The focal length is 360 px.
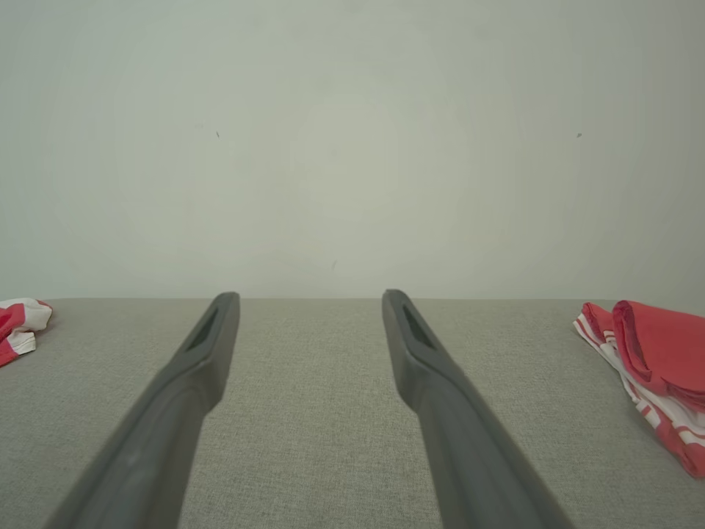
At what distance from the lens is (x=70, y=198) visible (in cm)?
68.7

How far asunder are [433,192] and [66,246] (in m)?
0.758

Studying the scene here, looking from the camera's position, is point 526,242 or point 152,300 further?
point 526,242

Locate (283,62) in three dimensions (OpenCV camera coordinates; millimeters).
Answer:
(-109, -316, 577)

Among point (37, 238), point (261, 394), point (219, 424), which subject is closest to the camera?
point (219, 424)

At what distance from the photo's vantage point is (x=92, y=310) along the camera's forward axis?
508 mm

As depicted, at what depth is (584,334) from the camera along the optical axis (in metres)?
0.385

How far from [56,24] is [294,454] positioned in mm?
812

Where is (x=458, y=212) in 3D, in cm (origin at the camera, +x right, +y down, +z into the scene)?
(17.2, -8.4, 61.2)

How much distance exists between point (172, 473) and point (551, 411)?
299 mm

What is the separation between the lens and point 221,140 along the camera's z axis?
2.038 ft

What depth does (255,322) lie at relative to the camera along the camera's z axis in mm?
438

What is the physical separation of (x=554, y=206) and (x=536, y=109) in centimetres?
14.7

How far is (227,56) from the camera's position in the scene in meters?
0.583

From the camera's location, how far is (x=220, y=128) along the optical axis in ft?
2.018

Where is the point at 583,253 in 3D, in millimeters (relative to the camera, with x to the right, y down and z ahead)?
(371, -16, 608)

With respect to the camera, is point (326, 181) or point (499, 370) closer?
point (499, 370)

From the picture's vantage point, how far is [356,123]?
0.589 metres

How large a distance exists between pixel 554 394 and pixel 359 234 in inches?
16.04

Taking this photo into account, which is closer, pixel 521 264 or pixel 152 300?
pixel 152 300

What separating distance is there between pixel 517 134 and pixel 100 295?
86.4 centimetres

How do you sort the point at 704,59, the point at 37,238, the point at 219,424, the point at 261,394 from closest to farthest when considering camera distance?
the point at 219,424, the point at 261,394, the point at 704,59, the point at 37,238

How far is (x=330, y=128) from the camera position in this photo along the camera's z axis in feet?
1.955
